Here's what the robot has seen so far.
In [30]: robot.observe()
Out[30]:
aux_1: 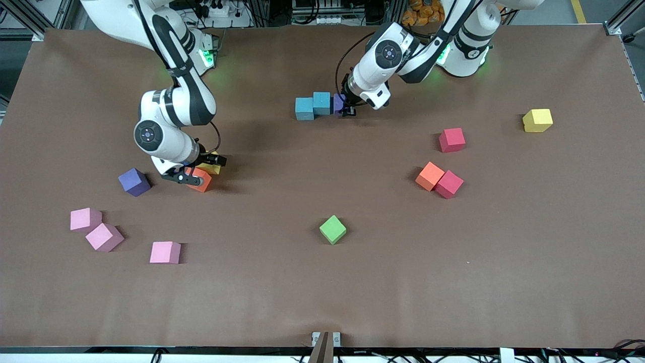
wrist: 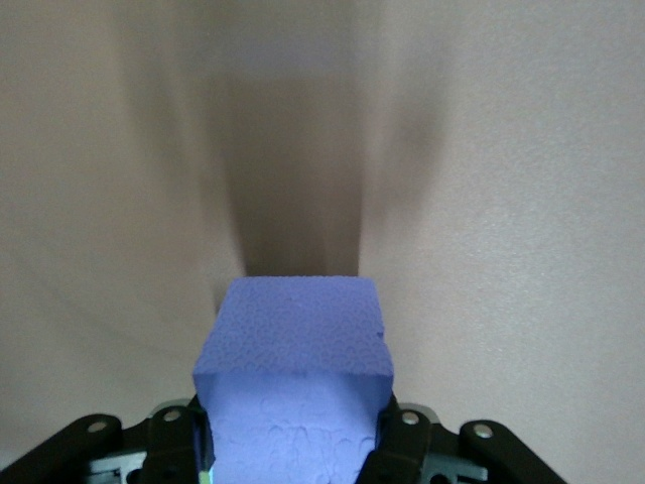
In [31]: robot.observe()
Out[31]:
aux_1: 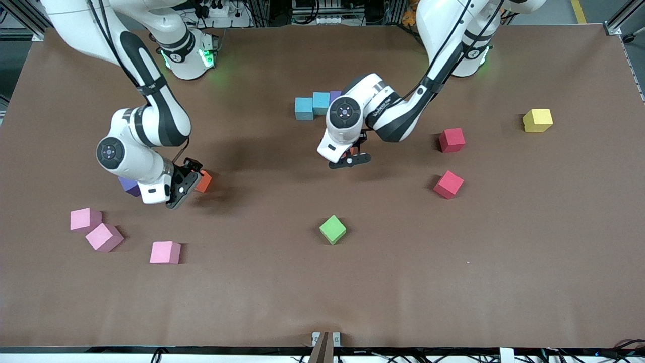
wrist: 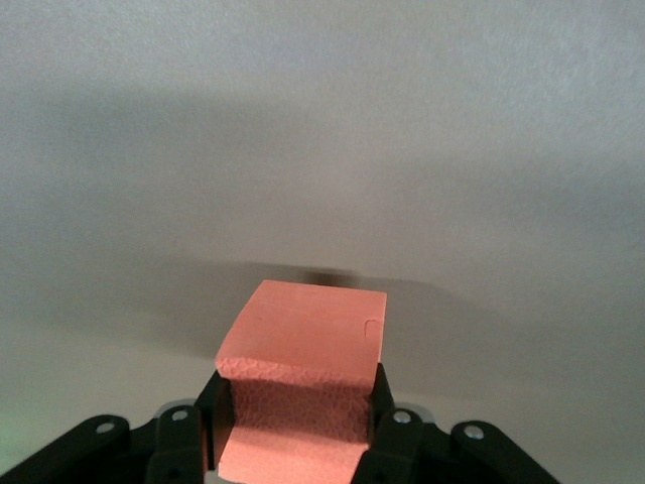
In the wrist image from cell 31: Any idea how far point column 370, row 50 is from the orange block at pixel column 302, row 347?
around 13.1 cm
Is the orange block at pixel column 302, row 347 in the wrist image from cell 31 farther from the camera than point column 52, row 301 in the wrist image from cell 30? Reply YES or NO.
NO
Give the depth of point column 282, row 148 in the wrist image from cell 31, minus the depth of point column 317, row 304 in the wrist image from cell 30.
4.8 cm
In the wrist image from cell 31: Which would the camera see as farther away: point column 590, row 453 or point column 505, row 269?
point column 590, row 453
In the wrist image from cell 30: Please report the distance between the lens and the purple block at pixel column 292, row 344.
around 12.4 cm
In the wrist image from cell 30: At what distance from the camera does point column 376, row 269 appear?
around 19.8 cm
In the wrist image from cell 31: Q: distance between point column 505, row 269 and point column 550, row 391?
around 8.8 cm
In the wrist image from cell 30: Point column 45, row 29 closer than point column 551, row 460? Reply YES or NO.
YES
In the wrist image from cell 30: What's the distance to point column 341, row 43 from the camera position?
around 15.9 cm
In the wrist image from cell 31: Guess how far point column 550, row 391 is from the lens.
around 23.2 cm
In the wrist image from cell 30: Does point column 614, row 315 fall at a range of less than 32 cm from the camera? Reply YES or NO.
YES
